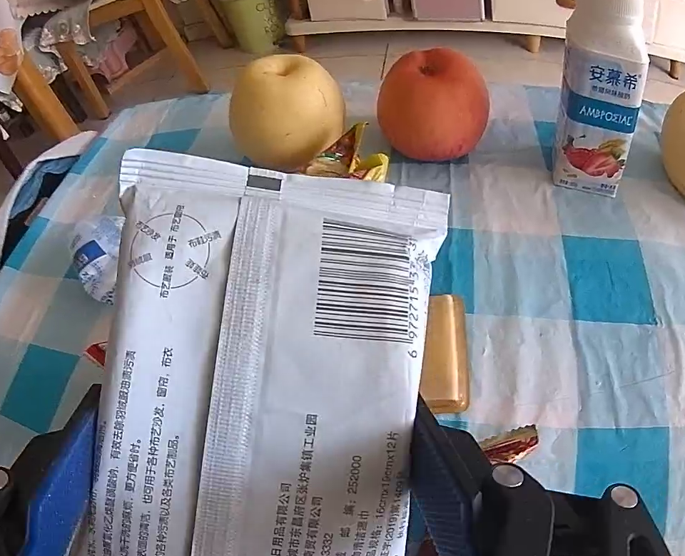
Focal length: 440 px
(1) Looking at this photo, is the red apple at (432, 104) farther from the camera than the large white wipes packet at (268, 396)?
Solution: yes
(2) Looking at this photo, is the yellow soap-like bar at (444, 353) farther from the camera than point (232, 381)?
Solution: yes
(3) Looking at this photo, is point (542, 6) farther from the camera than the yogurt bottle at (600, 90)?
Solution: yes
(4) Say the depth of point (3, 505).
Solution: approximately 5.2 cm
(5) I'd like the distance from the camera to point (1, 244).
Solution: approximately 31.0 cm
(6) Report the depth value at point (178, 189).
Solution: approximately 11.2 cm
